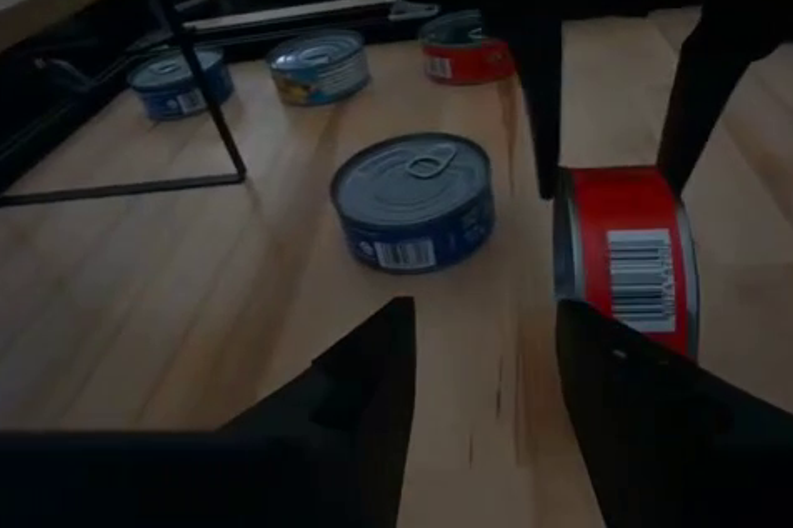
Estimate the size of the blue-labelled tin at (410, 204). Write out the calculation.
True size ≈ 7.5 cm
Edge pixels: (340, 216), (489, 191)
Size in the image = √((489 − 340)² + (216 − 191)²) = 151 px
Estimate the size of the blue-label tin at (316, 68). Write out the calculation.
True size ≈ 7.7 cm
Edge pixels: (274, 79), (366, 56)
Size in the image = √((366 − 274)² + (79 − 56)²) = 95 px
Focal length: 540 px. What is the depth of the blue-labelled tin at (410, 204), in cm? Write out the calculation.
Depth = focal length × true size / size in the image = 540 × 7.5 / 151 = 26.8 cm
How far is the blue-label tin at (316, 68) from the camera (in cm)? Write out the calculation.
Depth = focal length × true size / size in the image = 540 × 7.7 / 95 = 43.8 cm
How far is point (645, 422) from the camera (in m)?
0.07
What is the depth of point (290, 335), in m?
0.25
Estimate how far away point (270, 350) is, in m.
0.24
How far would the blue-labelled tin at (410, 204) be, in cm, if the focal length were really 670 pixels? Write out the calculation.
Depth = focal length × true size / size in the image = 670 × 7.5 / 151 = 33.3 cm
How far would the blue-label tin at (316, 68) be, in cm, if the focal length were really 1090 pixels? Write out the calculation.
Depth = focal length × true size / size in the image = 1090 × 7.7 / 95 = 88.3 cm
